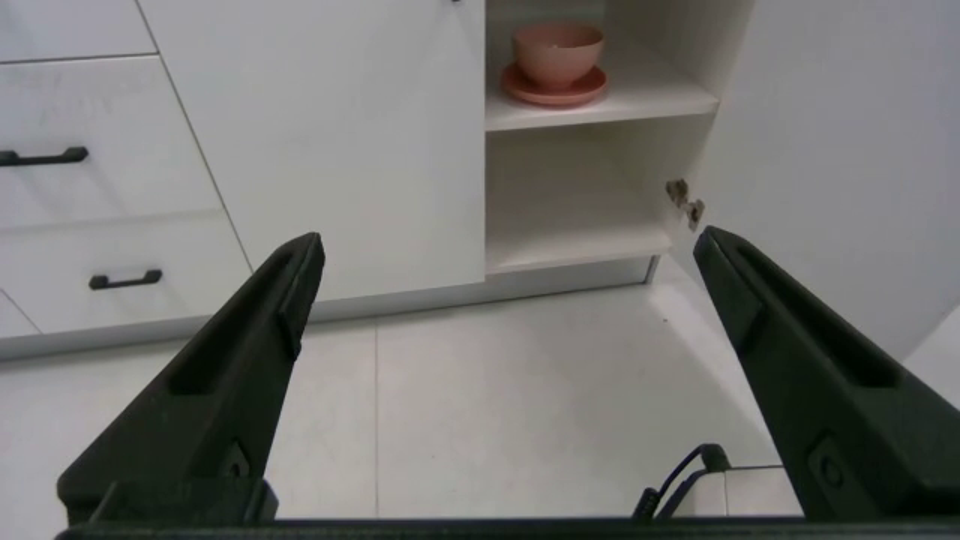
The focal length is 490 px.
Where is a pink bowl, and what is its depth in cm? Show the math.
Pixel: (561, 59)
Edges: (515, 56), (599, 56)
Span in pixels = 599 − 515 = 84 px
Real span ≈ 12.6 cm
Distance from the camera = focal length × real span / span in pixels = 490 × 12.6 / 84 = 73.5 cm
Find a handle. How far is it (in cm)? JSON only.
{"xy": [75, 155], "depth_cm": 60.7}
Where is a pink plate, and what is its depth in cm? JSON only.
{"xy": [588, 84], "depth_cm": 75.6}
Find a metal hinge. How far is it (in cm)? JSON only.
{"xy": [678, 189], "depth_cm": 87.1}
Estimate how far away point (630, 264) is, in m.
0.975
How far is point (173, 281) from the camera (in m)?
0.770
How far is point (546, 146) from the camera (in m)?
1.131
